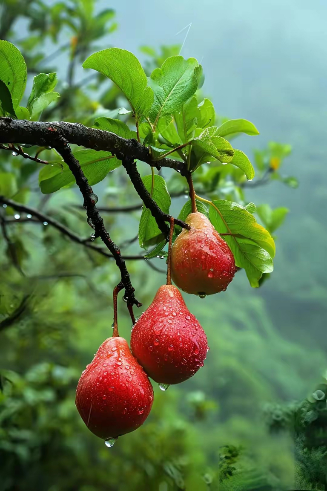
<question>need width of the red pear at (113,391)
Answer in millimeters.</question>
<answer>About 62 mm</answer>
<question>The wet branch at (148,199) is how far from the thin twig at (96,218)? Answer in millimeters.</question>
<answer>About 68 mm</answer>
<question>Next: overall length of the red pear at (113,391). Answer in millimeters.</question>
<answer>About 88 mm</answer>
